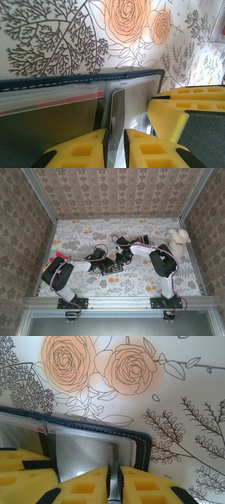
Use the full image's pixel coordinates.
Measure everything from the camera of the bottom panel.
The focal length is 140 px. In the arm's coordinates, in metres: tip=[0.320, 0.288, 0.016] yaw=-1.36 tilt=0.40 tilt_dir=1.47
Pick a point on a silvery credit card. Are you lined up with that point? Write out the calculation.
Silvery credit card: pixel (87, 455)
Where the gripper would land: (115, 470)
Error right in the image ≈ -0.020 m
Error up in the image ≈ 0.009 m
Image right, in the arm's axes = (cos(yaw), sin(yaw)) = (cos(-1.36), sin(-1.36)) = (0.209, -0.978)
Image up, in the arm's axes = (-sin(yaw), cos(yaw)) = (0.978, 0.209)
Move = error right × image right + error up × image up = -0.020 × (0.209, -0.978) + 0.009 × (0.978, 0.209) = (0.005, 0.021) m
Target = tip + move = (0.320, 0.288) + (0.005, 0.021) = (0.325, 0.309) m
Distance to move = √(0.005² + 0.021²) = 0.022 m
Lined up (within 0.02 m)? 0.022 ≥ 0.02, so no
